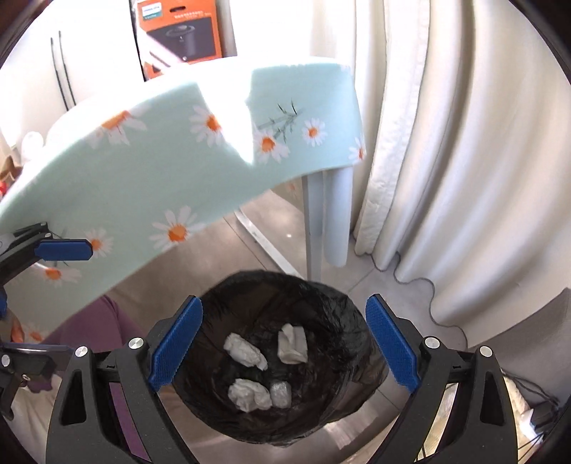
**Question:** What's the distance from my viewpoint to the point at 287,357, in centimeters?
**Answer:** ~34.2 centimeters

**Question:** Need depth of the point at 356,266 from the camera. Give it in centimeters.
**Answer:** ~84.9 centimeters

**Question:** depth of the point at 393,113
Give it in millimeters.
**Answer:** ~442 millimeters

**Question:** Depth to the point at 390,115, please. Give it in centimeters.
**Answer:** ~44.9 centimeters

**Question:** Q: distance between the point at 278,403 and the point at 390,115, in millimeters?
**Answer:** ~681 millimeters

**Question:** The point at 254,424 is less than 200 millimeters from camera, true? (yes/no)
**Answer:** no

